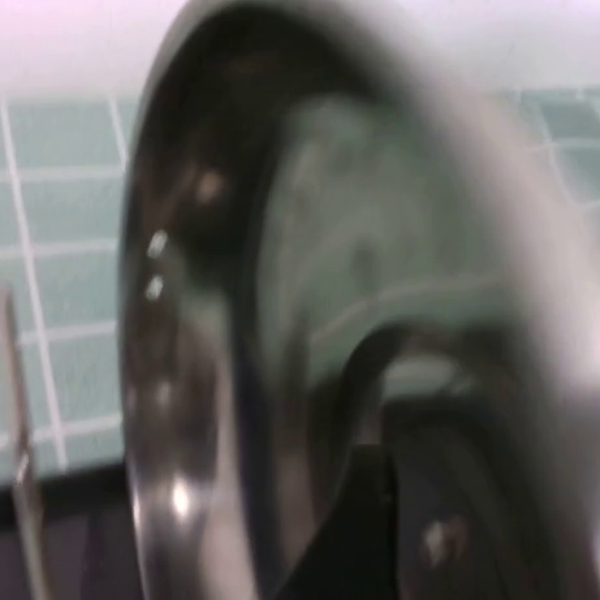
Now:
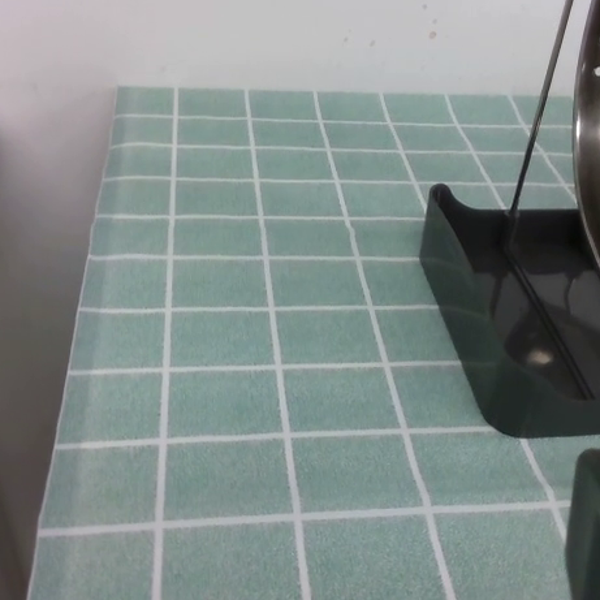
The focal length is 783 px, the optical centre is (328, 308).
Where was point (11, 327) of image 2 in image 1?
out of view
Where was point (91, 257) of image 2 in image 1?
out of view
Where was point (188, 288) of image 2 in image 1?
out of view
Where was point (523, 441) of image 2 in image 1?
out of view
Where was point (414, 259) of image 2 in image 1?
out of view
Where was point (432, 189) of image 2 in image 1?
out of view
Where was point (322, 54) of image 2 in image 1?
out of view
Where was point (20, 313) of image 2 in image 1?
out of view
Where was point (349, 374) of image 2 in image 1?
out of view
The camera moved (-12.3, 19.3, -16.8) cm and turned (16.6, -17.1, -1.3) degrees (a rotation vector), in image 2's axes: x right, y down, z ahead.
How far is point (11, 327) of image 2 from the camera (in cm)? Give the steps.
Same point in image 1: out of view, so can't triangulate
Depth by eye ≈ 73.0 cm
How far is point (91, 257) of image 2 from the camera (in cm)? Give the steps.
Same point in image 1: out of view, so can't triangulate
Depth by eye ≈ 43.2 cm
